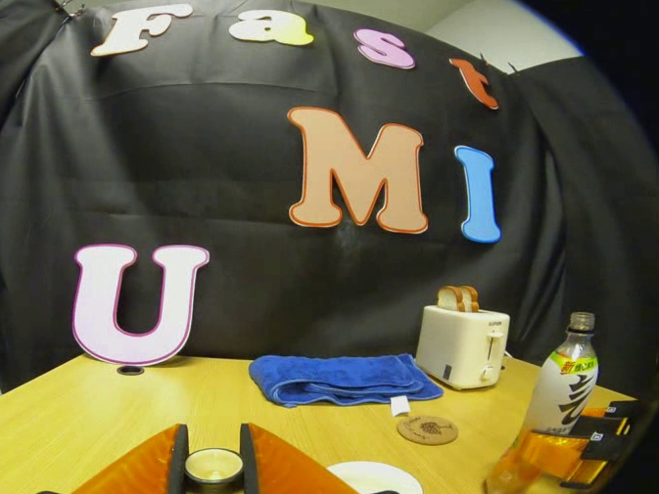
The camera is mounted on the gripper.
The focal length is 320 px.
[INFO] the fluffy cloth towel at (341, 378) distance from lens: 50.6 cm
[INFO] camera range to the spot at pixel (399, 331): 73.1 cm
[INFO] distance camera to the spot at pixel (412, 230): 75.7 cm
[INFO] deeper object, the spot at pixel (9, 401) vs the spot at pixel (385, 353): The spot at pixel (385, 353)
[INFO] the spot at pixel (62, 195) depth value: 52.3 cm
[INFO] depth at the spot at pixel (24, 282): 46.0 cm
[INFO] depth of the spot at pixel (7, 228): 43.3 cm
